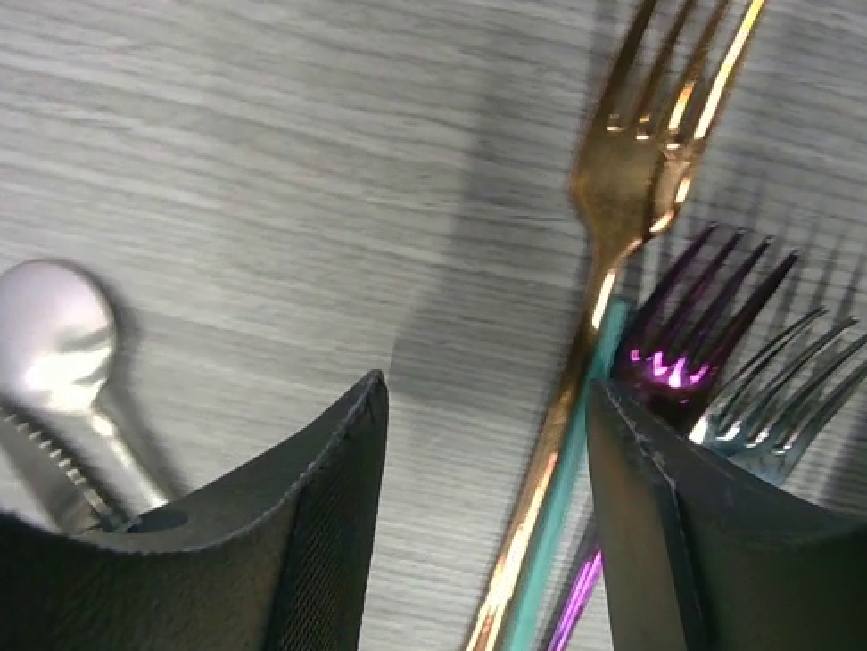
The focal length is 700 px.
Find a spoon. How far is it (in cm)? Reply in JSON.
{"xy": [52, 330], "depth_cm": 15.1}
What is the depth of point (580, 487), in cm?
16.6
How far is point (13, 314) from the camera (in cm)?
15.1
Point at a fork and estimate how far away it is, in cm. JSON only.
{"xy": [643, 147], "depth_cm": 13.7}
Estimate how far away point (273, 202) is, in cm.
14.2
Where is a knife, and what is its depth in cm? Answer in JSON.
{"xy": [61, 482], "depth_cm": 16.4}
